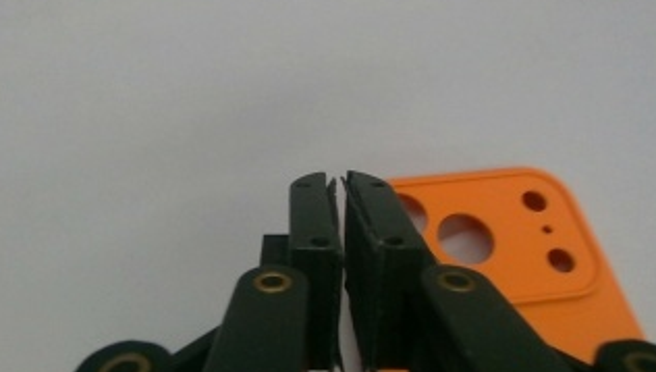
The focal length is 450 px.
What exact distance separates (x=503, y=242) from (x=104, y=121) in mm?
154

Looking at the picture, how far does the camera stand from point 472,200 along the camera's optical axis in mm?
151

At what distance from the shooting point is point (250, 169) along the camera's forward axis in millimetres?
167

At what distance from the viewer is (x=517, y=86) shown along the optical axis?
0.20 meters

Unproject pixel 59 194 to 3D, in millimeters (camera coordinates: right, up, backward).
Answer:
(-99, -3, -157)

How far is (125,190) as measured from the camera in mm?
159

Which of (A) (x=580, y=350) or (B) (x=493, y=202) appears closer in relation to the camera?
(A) (x=580, y=350)

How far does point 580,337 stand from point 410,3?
0.16m

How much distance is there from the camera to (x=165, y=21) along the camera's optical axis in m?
0.21

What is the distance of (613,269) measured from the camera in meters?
0.15

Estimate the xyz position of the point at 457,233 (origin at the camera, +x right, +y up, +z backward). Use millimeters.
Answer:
(43, -16, -156)

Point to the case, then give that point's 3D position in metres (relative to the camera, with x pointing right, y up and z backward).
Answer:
(513, 248), at (0.056, -0.019, -0.142)

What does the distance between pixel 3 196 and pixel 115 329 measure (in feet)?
0.23

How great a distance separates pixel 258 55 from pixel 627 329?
0.17m

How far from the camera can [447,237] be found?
0.15 m

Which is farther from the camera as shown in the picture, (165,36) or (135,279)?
(165,36)

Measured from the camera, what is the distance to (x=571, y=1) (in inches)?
8.98

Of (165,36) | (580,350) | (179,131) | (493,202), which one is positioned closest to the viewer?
(580,350)
